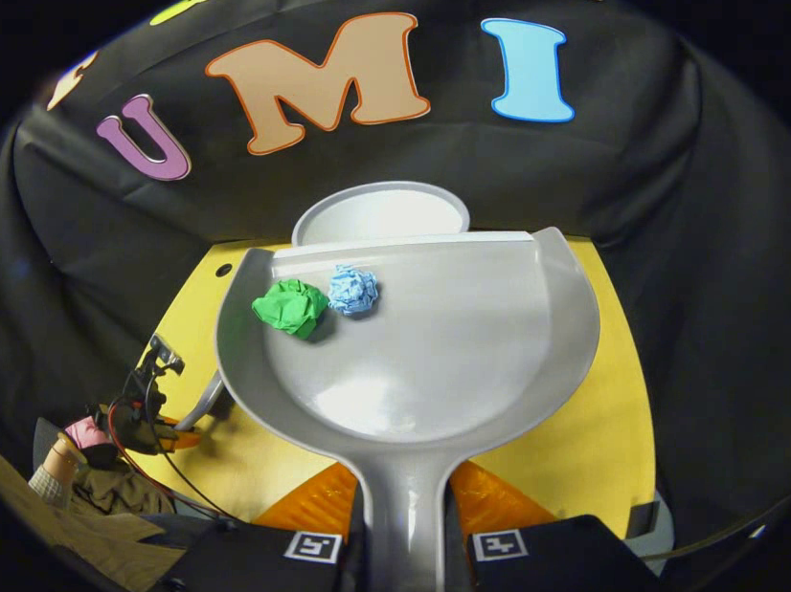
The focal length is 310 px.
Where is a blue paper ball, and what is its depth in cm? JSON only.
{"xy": [353, 290], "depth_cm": 16.9}
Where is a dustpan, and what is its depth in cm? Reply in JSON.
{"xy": [439, 356], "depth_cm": 15.6}
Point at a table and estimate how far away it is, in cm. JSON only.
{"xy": [601, 432], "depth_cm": 36.1}
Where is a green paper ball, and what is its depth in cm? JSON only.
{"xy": [292, 306], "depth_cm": 16.3}
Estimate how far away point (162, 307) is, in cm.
81.5
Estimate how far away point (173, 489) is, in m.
0.37
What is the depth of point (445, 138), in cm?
43.0
